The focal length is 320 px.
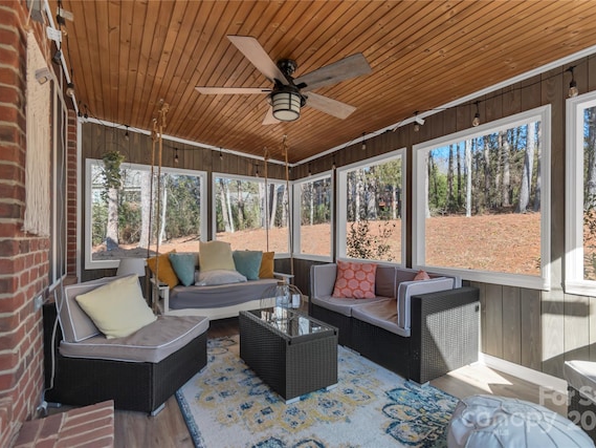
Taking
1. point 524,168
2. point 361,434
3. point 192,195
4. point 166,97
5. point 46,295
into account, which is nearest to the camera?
point 361,434

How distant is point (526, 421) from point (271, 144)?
15.2 feet

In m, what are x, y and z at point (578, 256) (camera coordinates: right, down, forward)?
(2.28, 0.26, 2.51)

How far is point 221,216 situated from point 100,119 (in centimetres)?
226

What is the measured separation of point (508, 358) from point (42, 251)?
3.89 meters

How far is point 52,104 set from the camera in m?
2.63

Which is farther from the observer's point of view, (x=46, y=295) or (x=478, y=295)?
(x=478, y=295)

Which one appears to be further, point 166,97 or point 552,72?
point 166,97

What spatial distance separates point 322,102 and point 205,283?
2836mm

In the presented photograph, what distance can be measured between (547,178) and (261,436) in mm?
3016

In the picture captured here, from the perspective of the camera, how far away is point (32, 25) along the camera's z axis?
75.9 inches

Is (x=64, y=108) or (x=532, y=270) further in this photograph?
(x=64, y=108)

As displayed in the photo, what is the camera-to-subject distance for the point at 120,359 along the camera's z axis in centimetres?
232

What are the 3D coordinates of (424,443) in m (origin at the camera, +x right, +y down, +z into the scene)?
(0.78, 1.34, 1.93)

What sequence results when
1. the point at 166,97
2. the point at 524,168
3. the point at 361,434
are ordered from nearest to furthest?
the point at 361,434, the point at 524,168, the point at 166,97

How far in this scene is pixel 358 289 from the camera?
3.87m

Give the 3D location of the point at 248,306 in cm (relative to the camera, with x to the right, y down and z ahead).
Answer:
(-68, 116, 453)

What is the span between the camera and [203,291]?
4200mm

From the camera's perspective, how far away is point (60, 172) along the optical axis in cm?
309

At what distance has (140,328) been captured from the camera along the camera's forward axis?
2641 mm

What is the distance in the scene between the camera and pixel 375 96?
3.34 meters

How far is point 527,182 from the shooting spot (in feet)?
9.63

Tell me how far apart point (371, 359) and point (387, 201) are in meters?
2.24
